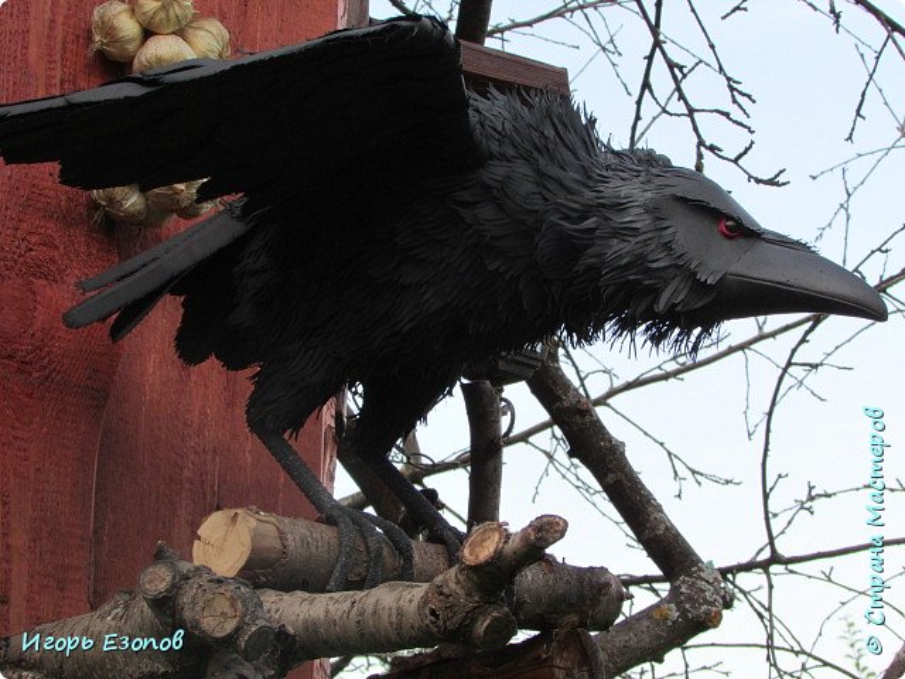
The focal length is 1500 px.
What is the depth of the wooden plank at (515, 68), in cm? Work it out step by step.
Opposite edges: (460, 62), (570, 92)
Real span ≈ 20.5 cm
Span in pixels = √((570 - 460)² + (92 - 62)²) = 114 px
Distance = focal length × real span / span in pixels = 1500 × 20.5 / 114 = 269.7 cm
